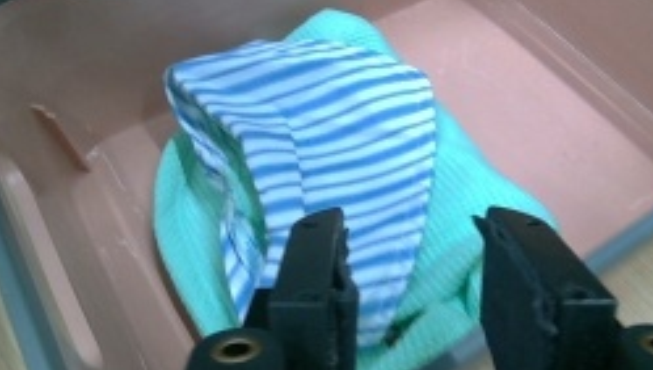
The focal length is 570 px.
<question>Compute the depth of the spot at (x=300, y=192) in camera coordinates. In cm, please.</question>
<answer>21.1 cm</answer>
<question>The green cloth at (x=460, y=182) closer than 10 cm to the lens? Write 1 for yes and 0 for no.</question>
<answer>0</answer>
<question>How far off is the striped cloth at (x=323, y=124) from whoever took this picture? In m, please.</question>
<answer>0.232 m</answer>
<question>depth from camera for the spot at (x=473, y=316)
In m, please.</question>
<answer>0.186 m</answer>
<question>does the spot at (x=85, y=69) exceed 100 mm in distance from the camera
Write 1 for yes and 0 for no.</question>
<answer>1</answer>
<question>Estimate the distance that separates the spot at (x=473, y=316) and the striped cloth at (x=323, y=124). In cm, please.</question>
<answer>9.6 cm</answer>
